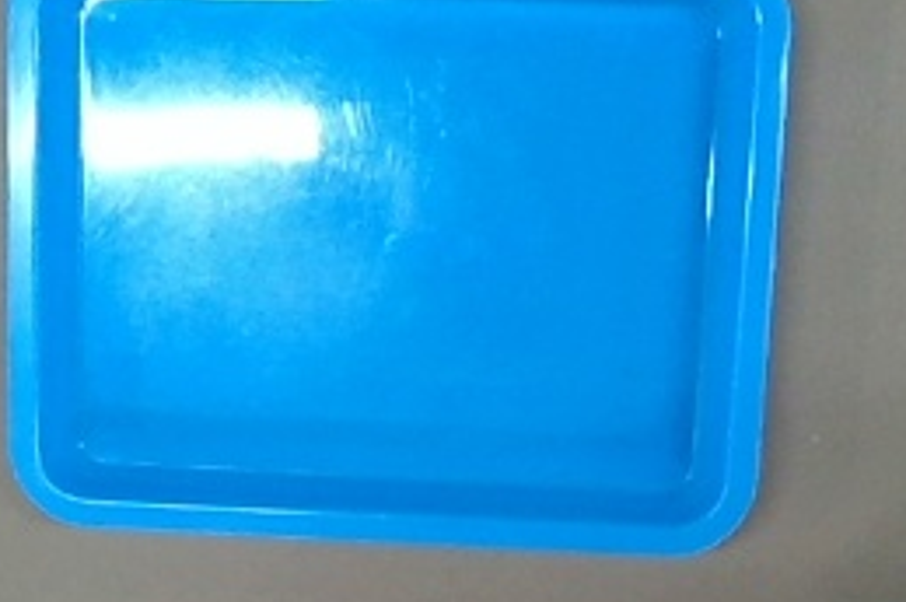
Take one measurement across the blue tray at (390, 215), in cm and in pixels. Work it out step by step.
Real span ≈ 33.5 cm
Edges: (7, 215), (776, 250)
Apparent span = √((776 - 7)² + (250 - 215)²) = 770 px
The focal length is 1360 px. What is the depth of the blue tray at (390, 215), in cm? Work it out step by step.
Depth = focal length · real span / apparent span = 1360 · 33.5 / 770 = 59.2 cm
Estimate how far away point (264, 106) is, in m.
0.608
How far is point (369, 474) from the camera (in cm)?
63.1
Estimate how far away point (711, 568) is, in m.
0.635
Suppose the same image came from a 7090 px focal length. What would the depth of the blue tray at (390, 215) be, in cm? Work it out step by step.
Depth = focal length · real span / apparent span = 7090 · 33.5 / 770 = 308.5 cm
